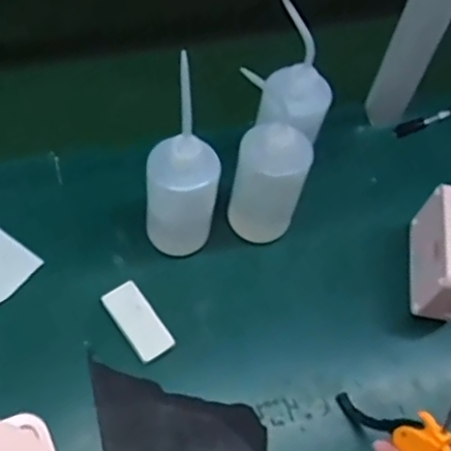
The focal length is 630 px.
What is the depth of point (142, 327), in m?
0.691
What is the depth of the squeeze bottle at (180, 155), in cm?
67.3
